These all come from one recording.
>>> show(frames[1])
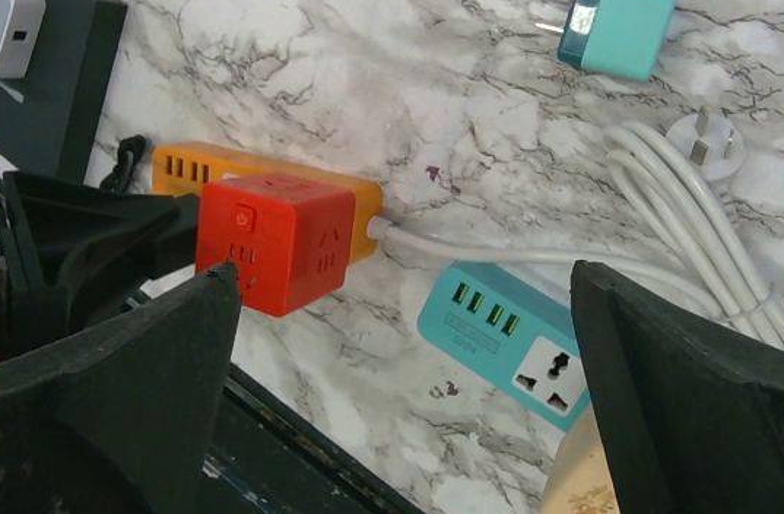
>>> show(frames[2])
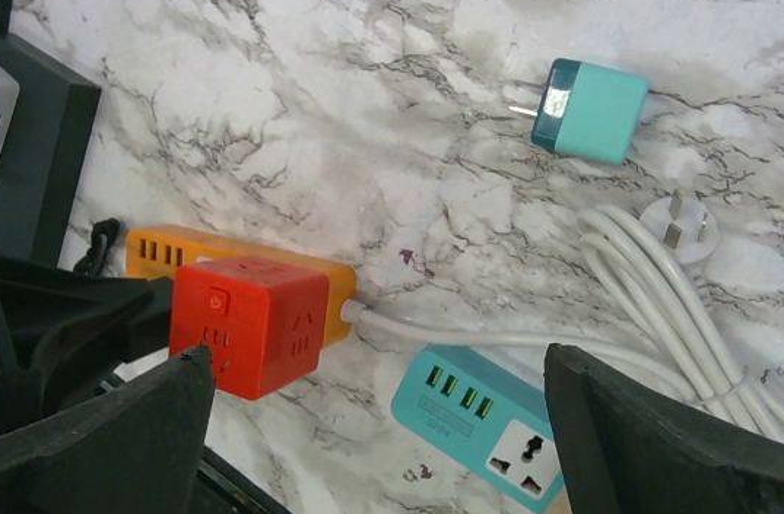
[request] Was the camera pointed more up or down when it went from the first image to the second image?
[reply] Up.
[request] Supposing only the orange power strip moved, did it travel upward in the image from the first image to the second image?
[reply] No.
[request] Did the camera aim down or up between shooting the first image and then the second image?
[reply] Up.
